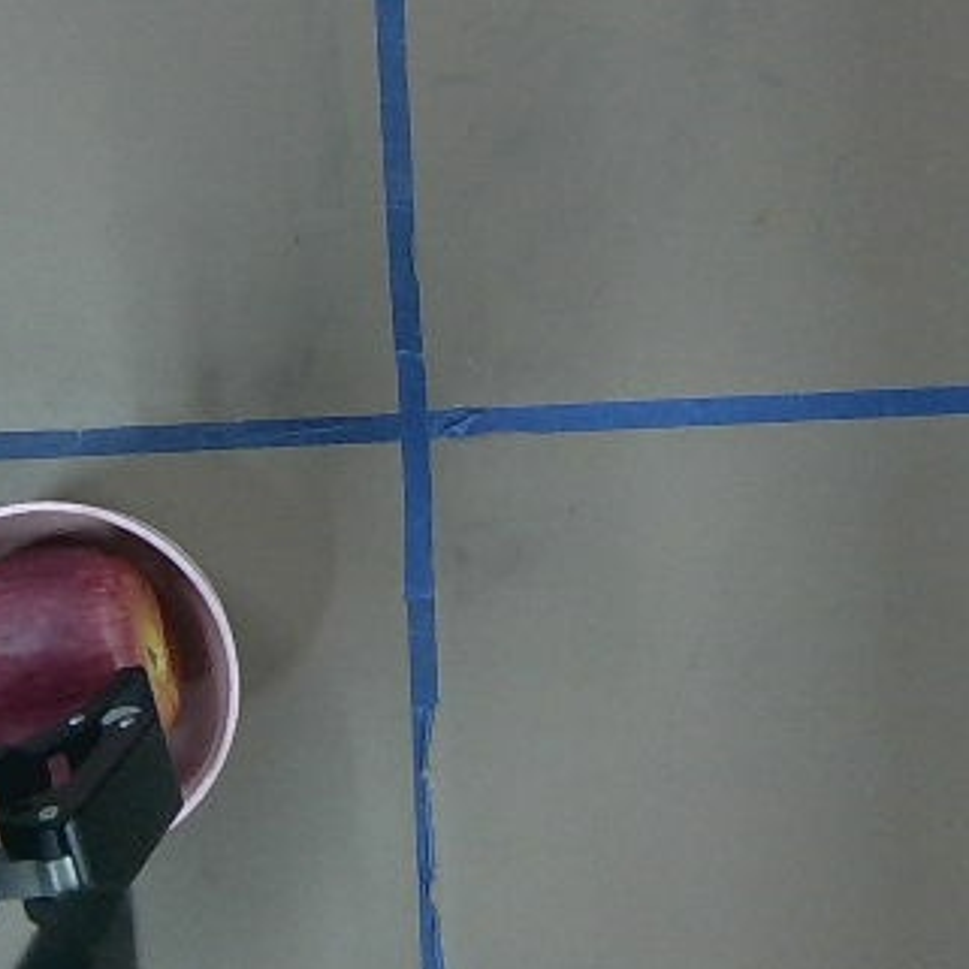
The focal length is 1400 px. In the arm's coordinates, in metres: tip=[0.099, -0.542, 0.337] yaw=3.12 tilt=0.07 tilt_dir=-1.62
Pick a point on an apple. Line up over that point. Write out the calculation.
Apple: at (58, 614)
Going straight down, the gripper lands at: (492, 535)
Error right in the image ~ -0.135 m
Error up in the image ~ -0.013 m
Image right, in the arm's axes = (cos(yaw), sin(yaw)) = (cos(3.12), sin(3.12)) = (-1.000, 0.022)
Image up, in the arm's axes = (-sin(yaw), cos(yaw)) = (-0.022, -1.000)
Move = error right * image right + error up * image up = -0.135 * (-1.000, 0.022) + (-0.013) * (-0.022, -1.000) = (0.135, 0.010) m
New position = tip + move = (0.099, -0.542) + (0.135, 0.010) = (0.234, -0.532) m
Length of the move = sqrt(0.135**2 + 0.010**2) = 0.135 m
Lined up before moving (within 0.02 m)? 0.135 >= 0.02, so no
